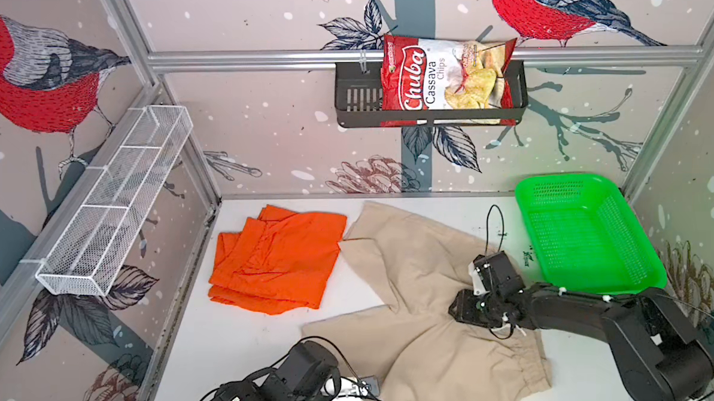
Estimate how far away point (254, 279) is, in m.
1.000
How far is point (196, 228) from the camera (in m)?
1.197
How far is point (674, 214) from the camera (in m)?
1.090
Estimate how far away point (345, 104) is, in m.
0.949
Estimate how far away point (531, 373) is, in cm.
86.8
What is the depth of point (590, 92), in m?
1.043
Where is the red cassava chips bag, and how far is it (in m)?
(425, 82), 0.896 m
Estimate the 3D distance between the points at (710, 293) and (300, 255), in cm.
94.5
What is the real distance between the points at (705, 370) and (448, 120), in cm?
61.8
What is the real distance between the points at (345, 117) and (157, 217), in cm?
50.6
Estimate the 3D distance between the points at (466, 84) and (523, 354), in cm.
56.6
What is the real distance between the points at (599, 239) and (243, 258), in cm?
90.8
